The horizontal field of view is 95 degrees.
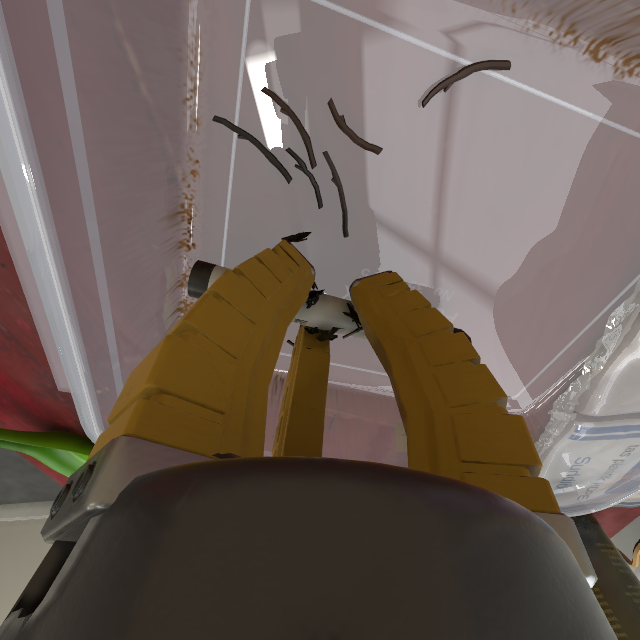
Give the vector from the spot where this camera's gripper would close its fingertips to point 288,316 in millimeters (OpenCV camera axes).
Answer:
(-13, 8, -45)

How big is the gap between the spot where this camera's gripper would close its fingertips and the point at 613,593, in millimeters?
369

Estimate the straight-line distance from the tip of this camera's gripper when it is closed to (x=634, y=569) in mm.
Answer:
580

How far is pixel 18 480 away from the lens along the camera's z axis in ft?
5.712

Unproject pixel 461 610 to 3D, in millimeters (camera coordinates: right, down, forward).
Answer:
(11, 23, 23)

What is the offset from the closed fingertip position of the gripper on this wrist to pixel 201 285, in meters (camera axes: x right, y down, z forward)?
(-0.053, -0.006, -0.013)

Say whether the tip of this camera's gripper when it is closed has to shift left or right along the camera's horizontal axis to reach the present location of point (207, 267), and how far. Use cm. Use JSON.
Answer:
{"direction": "left", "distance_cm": 5.1}

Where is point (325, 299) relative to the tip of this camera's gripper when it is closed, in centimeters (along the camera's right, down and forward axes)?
(0.0, -0.1, -0.3)

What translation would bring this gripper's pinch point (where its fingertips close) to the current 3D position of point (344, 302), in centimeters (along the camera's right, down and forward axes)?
(0.9, 0.1, -0.1)

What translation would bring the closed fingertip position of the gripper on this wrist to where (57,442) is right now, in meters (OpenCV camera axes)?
(-0.197, 0.100, 0.079)

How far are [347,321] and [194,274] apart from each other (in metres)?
0.069

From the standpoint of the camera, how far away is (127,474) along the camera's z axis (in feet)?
0.117

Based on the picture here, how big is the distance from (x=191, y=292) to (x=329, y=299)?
60mm

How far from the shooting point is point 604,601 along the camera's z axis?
0.248 metres

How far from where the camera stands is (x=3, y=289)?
0.154 meters

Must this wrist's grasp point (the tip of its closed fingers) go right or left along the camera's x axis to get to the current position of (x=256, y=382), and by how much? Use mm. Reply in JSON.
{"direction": "left", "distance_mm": 17}

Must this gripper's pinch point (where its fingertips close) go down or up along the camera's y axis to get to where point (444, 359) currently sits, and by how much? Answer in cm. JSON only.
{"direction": "down", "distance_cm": 2.0}

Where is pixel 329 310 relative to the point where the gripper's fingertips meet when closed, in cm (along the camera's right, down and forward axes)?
(0.2, 0.4, -0.5)

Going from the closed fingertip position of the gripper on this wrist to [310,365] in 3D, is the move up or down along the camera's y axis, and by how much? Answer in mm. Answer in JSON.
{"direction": "down", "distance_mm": 28}
